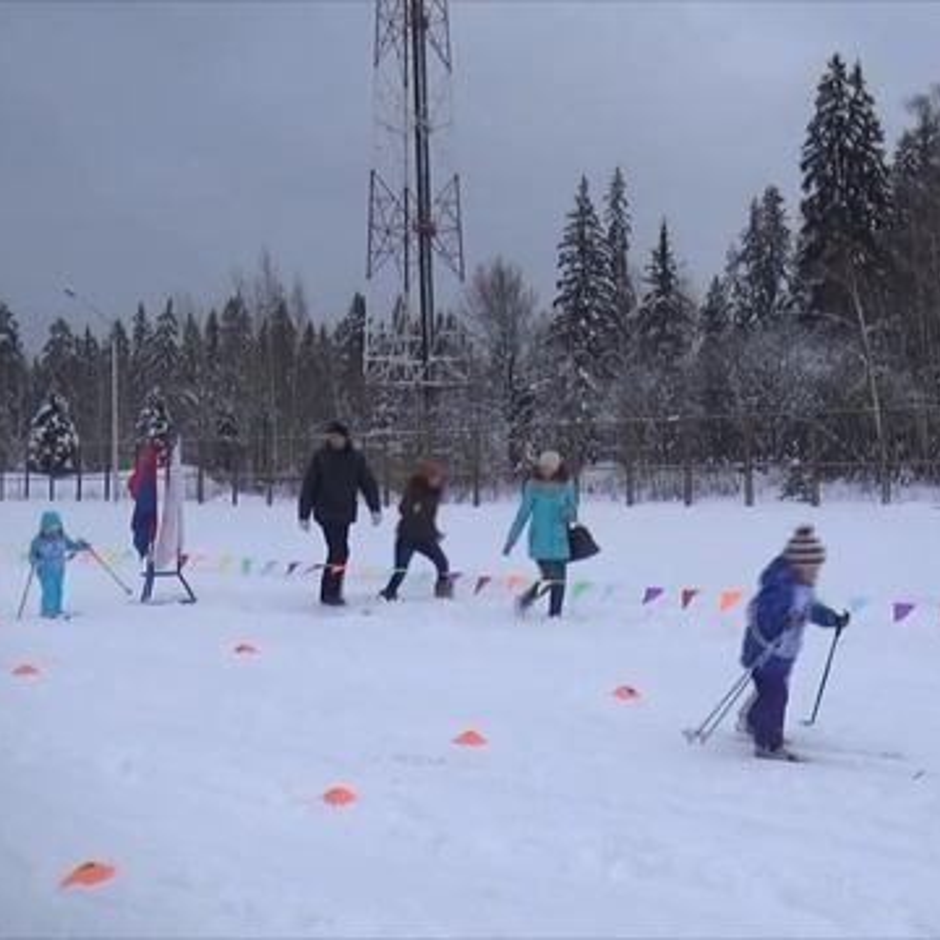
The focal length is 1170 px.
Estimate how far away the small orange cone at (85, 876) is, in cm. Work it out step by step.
Edges: (63, 877), (115, 871)
Real size ≈ 22.9 cm
Size in the image = √((115 − 63)² + (877 − 871)²) = 52 px
Distance from the camera = focal length × real size / size in the image = 1170 × 22.9 / 52 = 515.2 cm
